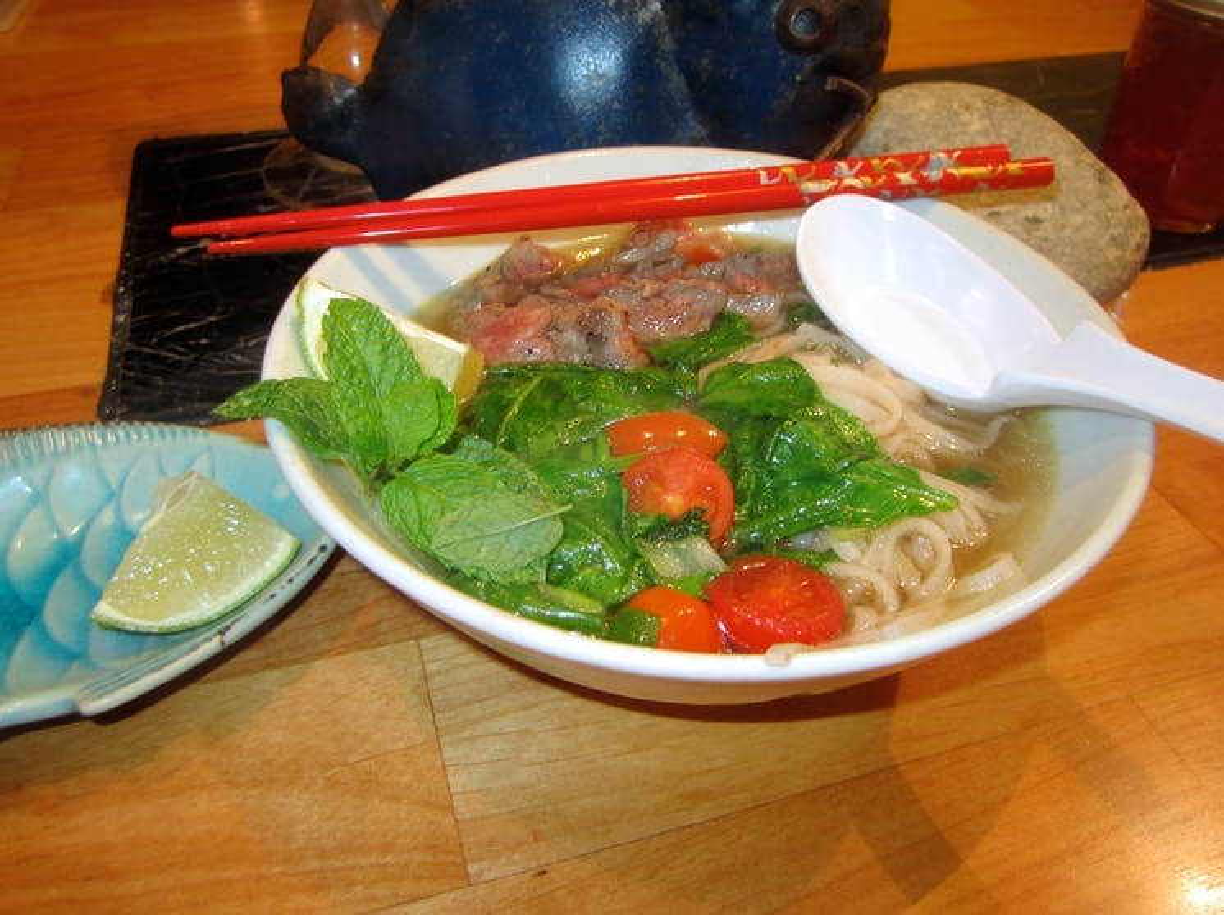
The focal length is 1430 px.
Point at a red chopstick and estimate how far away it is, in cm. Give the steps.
Pixel: (652, 199)
Edge pixels: (212, 245), (1052, 166)
Span in the image = sqrt((1052 - 212)^2 + (245 - 166)^2) = 844 px
Real span: about 21.6 cm
Depth = focal length * real span / span in the image = 1430 * 21.6 / 844 = 36.6 cm
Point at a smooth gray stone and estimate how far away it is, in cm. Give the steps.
Pixel: (1032, 217)
Edge pixels: (891, 89), (1144, 256)
Span in the image = sqrt((1144 - 891)^2 + (256 - 89)^2) = 303 px
Real span: about 10.5 cm
Depth = focal length * real span / span in the image = 1430 * 10.5 / 303 = 49.6 cm
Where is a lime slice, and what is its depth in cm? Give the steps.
Pixel: (192, 559)
Edge pixels: (94, 620), (266, 517)
Span in the image = sqrt((266 - 94)^2 + (620 - 517)^2) = 200 px
Real span: about 4.8 cm
Depth = focal length * real span / span in the image = 1430 * 4.8 / 200 = 34.3 cm
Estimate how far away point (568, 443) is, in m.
0.344
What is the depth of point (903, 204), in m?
0.388
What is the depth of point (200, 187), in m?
0.548
